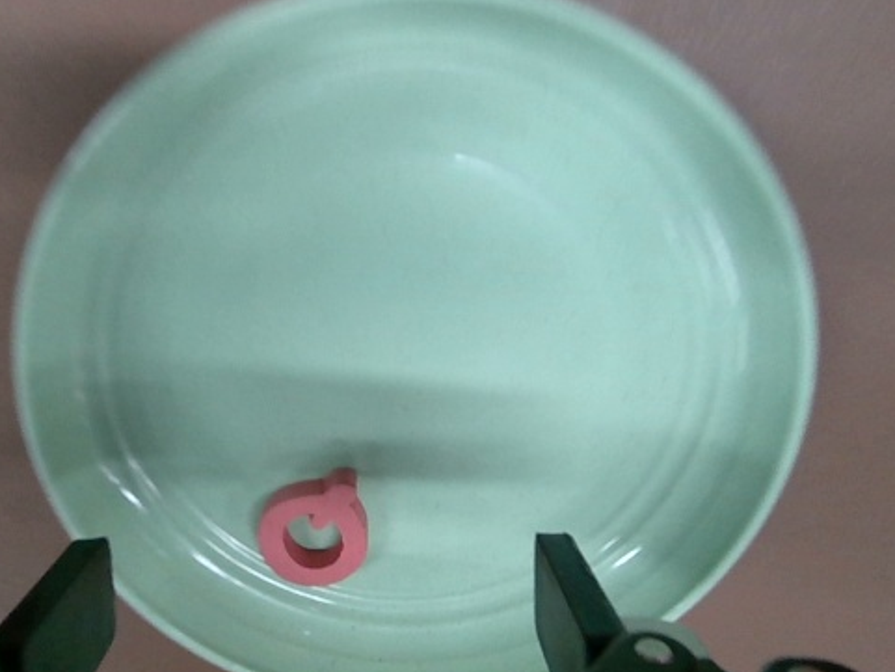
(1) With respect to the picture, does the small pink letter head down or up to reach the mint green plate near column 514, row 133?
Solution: up
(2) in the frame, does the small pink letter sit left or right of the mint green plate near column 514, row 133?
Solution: left
